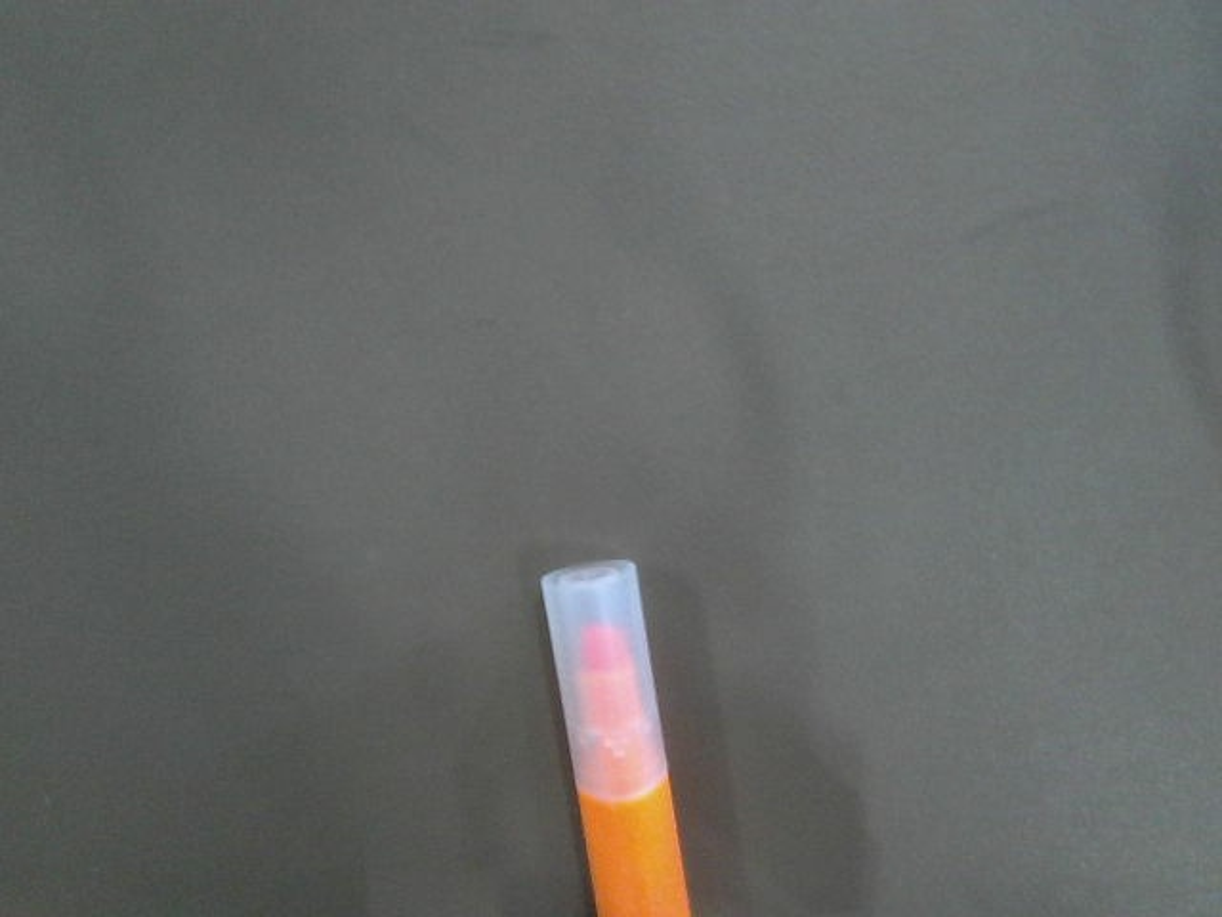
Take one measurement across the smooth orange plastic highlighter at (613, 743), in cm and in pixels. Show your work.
Actual span ≈ 1.5 cm
Edges: (572, 750), (660, 736)
Apparent span = sqrt((660 - 572)^2 + (750 - 736)^2) = 89 px
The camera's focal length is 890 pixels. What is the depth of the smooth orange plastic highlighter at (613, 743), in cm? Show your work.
Depth = focal length * actual span / apparent span = 890 * 1.5 / 89 = 15.0 cm
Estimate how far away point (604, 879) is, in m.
0.145
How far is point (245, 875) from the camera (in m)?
0.154
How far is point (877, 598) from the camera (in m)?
0.153
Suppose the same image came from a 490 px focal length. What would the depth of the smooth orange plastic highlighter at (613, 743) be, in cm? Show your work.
Depth = focal length * actual span / apparent span = 490 * 1.5 / 89 = 8.3 cm
